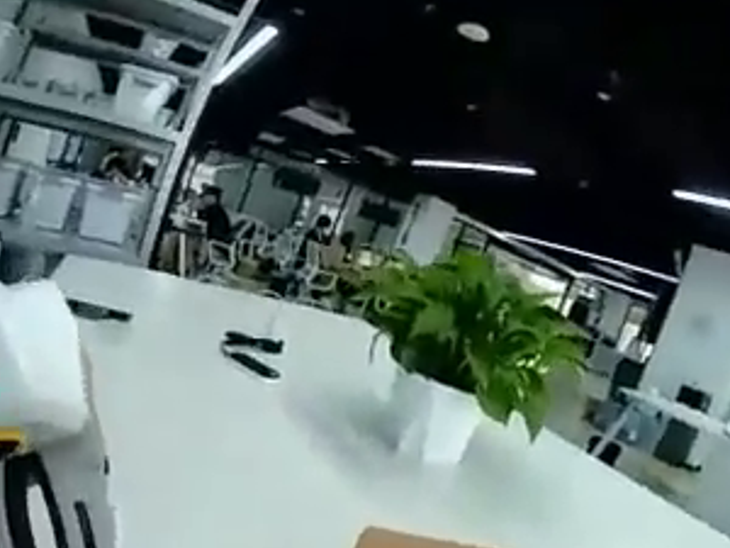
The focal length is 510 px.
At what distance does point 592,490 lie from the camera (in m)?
0.81

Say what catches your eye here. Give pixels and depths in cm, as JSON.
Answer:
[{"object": "potted plant", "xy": [461, 351], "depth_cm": 69.3}, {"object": "white table", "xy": [302, 476], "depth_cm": 58.0}]

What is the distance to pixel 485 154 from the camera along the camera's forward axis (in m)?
5.19

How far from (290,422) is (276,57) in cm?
443.8

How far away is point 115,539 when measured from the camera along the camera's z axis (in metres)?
0.18

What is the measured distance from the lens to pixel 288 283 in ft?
18.56

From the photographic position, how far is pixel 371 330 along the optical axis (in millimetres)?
1855

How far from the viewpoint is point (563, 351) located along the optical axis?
2.287ft

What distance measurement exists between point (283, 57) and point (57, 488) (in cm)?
486.0

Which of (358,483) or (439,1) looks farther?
(439,1)

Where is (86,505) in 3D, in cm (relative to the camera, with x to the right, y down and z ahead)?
(-12.6, 8.7, 18.1)

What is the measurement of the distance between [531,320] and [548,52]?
2947 millimetres

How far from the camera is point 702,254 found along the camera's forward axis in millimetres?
4935

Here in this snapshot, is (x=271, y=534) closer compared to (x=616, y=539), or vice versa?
(x=271, y=534)

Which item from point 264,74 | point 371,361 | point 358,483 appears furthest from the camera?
point 264,74

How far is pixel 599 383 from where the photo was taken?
206.00 inches

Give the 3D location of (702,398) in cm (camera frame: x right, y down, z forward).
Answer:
(346.7, 118.5, 436.8)

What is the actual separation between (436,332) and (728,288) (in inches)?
213.41
